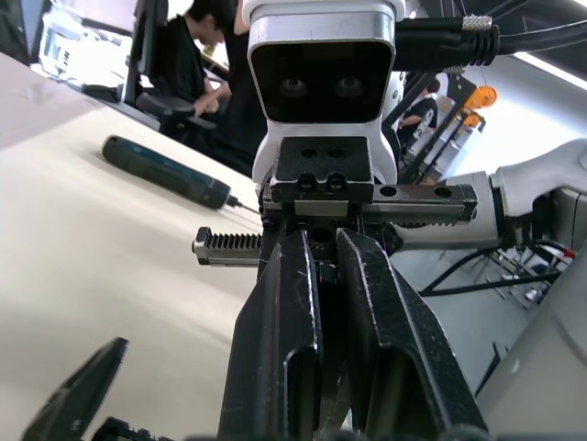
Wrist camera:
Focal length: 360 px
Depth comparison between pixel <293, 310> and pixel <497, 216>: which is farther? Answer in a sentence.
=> Pixel <497, 216> sits farther back.
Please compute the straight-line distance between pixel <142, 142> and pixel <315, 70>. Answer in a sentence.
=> That's roughly 503 mm.
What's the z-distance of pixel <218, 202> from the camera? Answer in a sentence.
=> It's roughly 497 mm from the lens.
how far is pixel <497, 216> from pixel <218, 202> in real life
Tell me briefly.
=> About 338 mm.
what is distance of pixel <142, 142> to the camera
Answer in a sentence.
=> I'd estimate 550 mm.
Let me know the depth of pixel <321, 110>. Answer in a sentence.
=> It's 129 mm away.
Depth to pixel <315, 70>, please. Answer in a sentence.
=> Its depth is about 111 mm.
